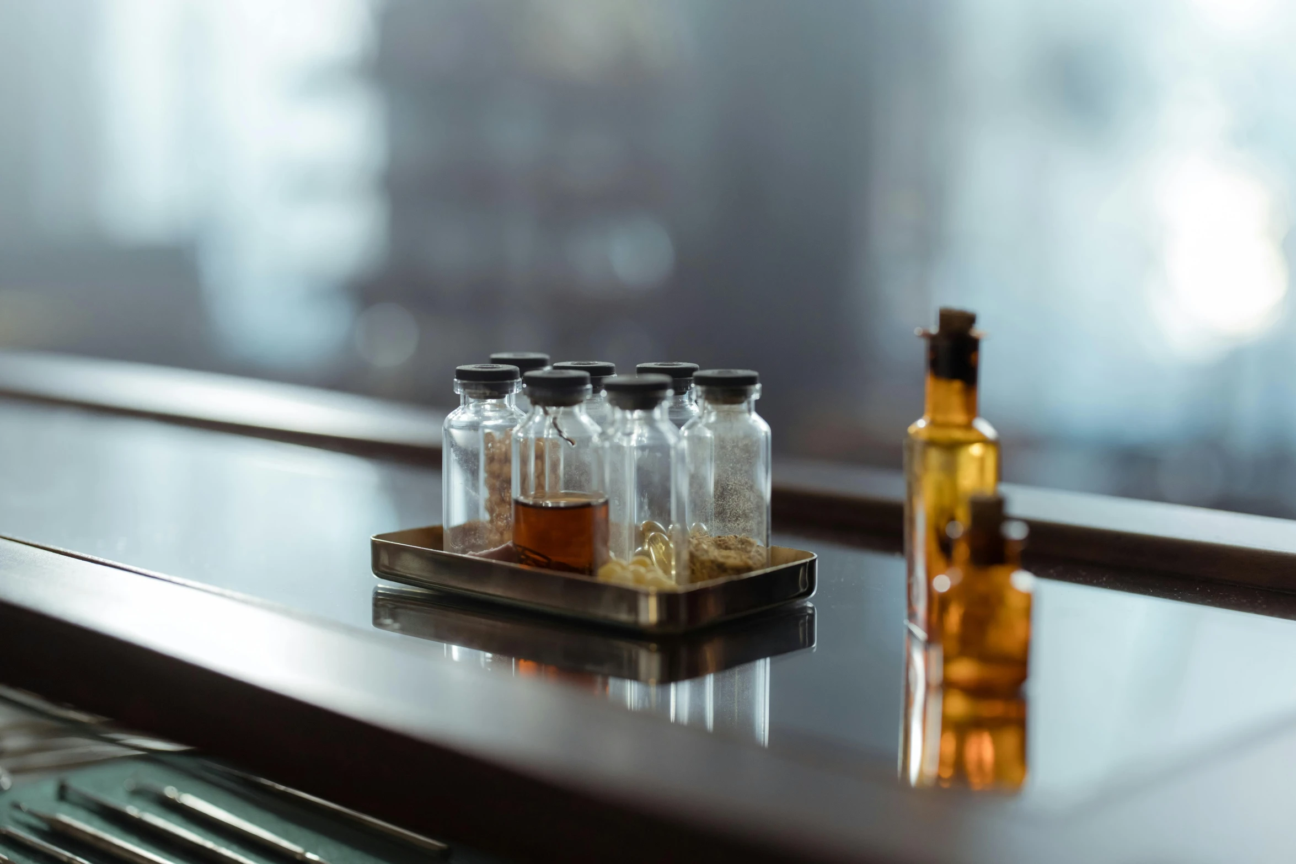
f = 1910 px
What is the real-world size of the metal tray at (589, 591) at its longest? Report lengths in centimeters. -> Maybe 12 centimeters.
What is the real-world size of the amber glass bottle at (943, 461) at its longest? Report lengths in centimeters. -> Maybe 9 centimeters.
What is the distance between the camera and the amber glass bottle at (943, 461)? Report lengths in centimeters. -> It's about 51 centimeters away.
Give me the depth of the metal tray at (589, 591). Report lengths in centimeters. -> The depth is 53 centimeters.
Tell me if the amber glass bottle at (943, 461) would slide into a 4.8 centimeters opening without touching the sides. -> yep
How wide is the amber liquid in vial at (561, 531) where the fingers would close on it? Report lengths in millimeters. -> That'd be about 26 millimeters.
